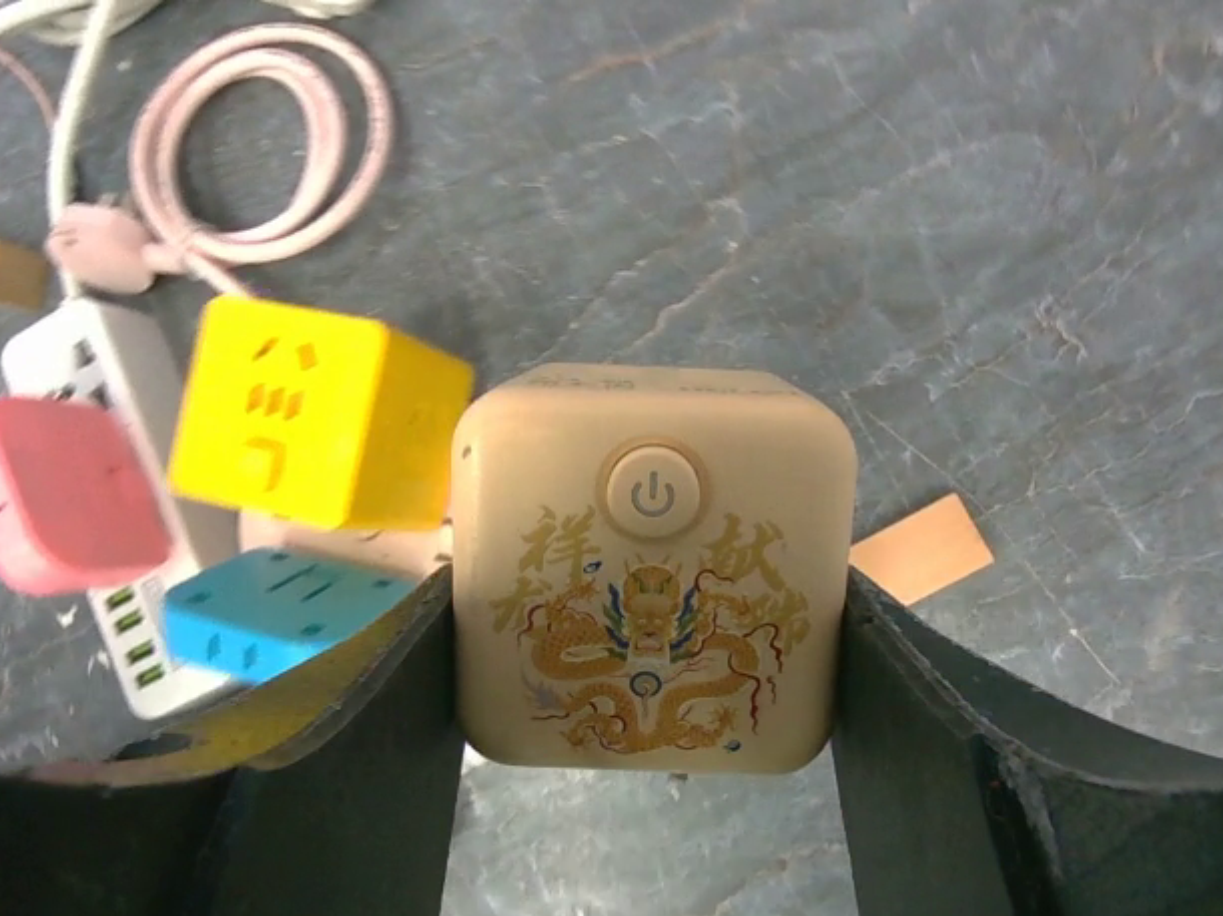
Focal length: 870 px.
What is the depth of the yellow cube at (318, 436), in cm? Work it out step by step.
Actual size ≈ 5.8 cm
Edge pixels: (300, 520), (345, 315)
Size in the image = √((345 - 300)² + (520 - 315)²) = 210 px
Depth = focal length × actual size / size in the image = 870 × 5.8 / 210 = 24.0 cm
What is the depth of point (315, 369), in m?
0.24
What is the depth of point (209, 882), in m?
0.06
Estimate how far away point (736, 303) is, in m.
0.30
